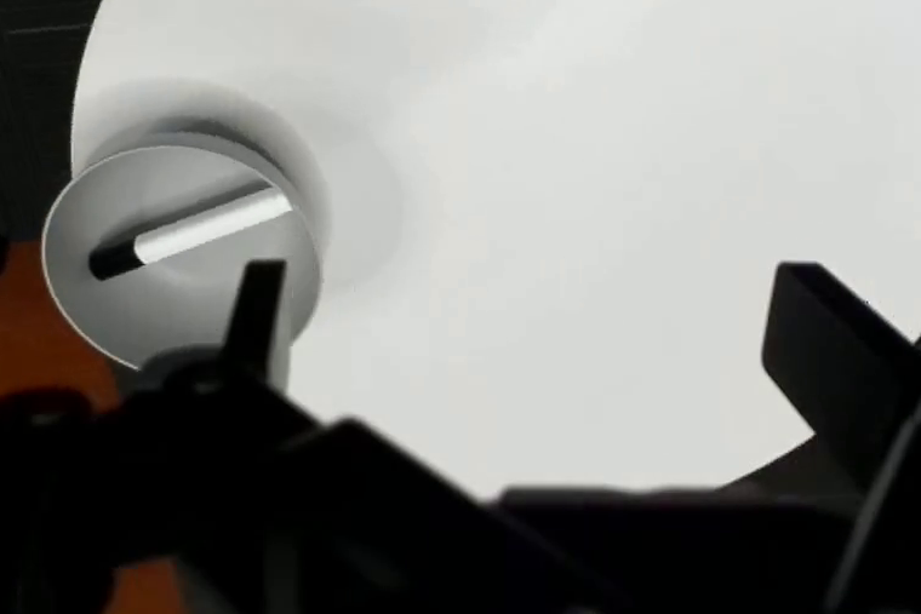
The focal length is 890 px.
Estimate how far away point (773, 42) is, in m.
0.535
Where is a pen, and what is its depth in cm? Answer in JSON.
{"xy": [196, 230], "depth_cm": 55.6}
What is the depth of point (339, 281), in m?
0.627
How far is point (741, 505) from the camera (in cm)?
9.6
